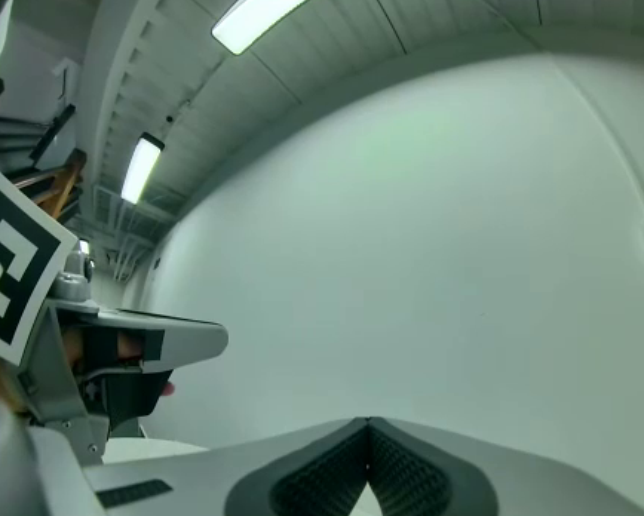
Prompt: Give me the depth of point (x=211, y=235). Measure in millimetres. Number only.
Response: 1400

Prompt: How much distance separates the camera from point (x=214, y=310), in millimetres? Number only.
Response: 989

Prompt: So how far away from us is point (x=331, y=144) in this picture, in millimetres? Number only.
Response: 900

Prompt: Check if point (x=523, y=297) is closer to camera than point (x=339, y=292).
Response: yep

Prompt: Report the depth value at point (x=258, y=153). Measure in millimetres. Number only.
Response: 1462

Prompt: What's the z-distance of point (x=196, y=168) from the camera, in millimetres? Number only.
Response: 2260

